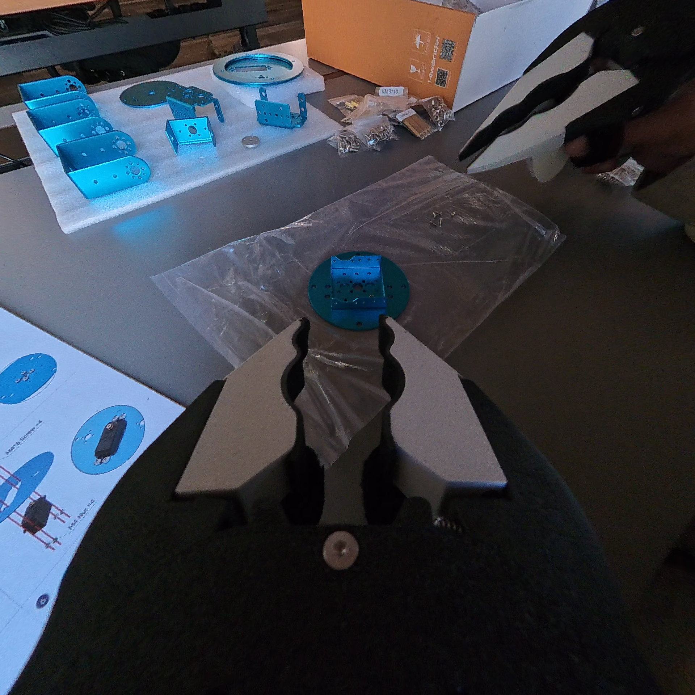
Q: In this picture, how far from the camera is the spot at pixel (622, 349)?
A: About 205 mm.
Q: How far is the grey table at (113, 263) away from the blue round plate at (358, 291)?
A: About 207 mm.
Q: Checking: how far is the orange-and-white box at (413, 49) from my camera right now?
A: About 358 mm.
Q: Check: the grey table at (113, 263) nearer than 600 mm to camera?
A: Yes.
